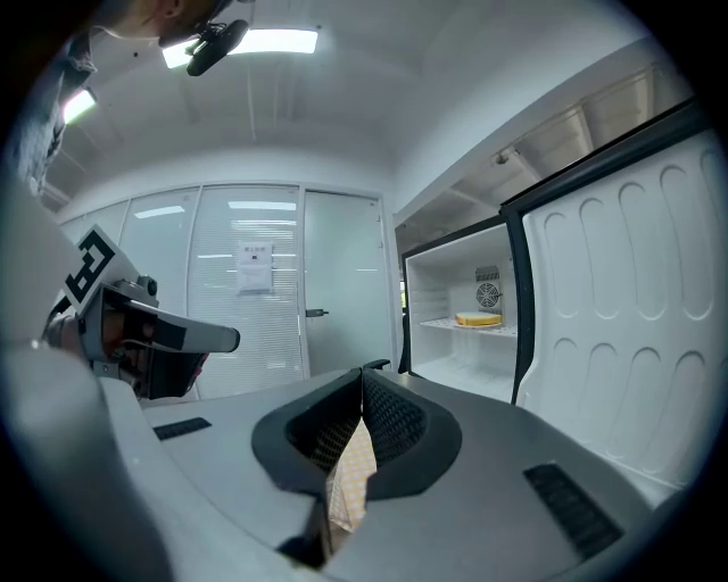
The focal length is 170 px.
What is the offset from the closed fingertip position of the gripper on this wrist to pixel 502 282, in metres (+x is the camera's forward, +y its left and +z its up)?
(0.350, -0.438, 0.069)

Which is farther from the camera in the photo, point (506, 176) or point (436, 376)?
point (506, 176)

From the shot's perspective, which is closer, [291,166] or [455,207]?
[291,166]

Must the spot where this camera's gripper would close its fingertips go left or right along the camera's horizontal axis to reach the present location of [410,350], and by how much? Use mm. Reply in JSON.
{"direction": "right", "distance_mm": 168}

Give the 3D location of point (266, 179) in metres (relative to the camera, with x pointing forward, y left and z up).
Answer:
(1.490, 1.029, 1.142)

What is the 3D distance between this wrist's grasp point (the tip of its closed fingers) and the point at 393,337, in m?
1.813

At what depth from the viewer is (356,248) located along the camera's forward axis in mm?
1809

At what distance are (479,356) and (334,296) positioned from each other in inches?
53.45

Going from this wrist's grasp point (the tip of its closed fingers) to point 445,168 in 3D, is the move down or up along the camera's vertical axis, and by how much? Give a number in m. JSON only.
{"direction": "up", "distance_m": 1.073}

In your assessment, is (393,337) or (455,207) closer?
(393,337)

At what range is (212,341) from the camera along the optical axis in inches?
4.68

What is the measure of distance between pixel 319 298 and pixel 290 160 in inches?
62.37

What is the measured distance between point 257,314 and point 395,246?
158.6 cm

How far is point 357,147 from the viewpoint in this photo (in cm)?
191.2

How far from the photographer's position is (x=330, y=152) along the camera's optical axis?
177.2 cm

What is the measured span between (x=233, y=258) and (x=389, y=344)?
1784mm

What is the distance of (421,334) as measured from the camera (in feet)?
1.947

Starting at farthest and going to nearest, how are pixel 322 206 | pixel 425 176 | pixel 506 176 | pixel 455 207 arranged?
pixel 455 207 > pixel 506 176 > pixel 322 206 > pixel 425 176

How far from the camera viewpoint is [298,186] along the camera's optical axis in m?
1.606

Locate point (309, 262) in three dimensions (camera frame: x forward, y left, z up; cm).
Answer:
(161.5, 53.1, 24.7)

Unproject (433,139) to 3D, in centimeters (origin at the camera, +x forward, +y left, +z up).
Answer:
(128.5, -66.6, 142.9)

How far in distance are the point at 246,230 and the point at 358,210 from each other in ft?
3.929

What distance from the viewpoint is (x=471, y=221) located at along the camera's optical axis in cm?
342.0

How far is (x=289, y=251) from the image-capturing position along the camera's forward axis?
1538 mm

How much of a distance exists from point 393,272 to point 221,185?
6.774 feet

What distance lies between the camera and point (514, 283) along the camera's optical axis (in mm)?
416

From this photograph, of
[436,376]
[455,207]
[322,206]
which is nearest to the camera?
[436,376]
